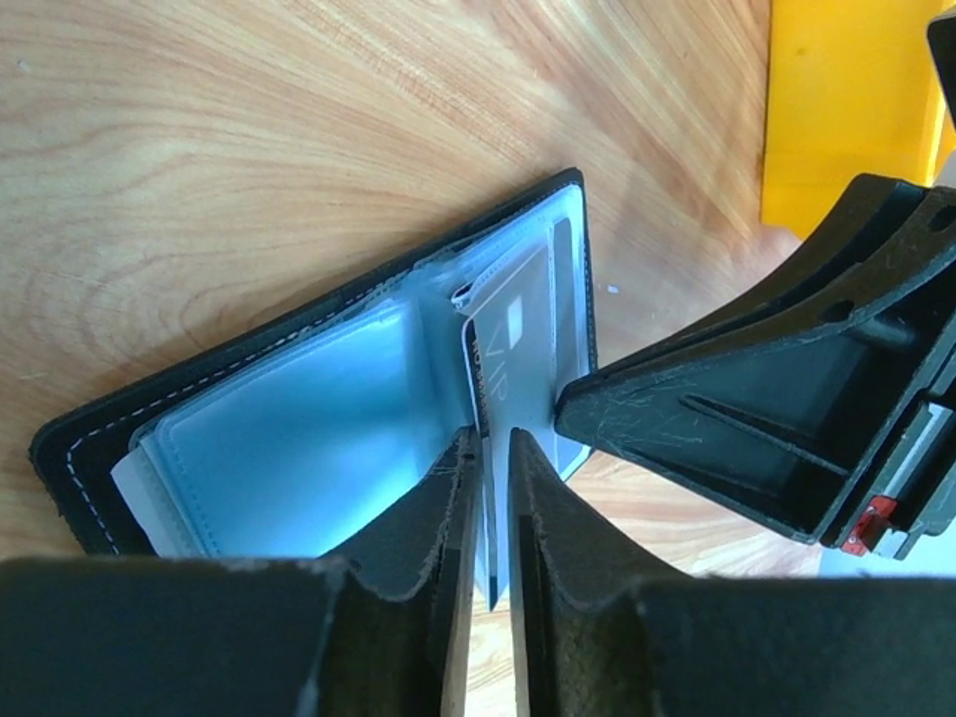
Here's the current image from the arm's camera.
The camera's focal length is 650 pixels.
Would a move to the left bring the gripper in line with the stitched black cover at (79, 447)?
Yep.
What side-to-side motion aligns the claw with the card holder at (242, 456)? Measure in mm. A rough figure will do. Use signs: + is left.
+48
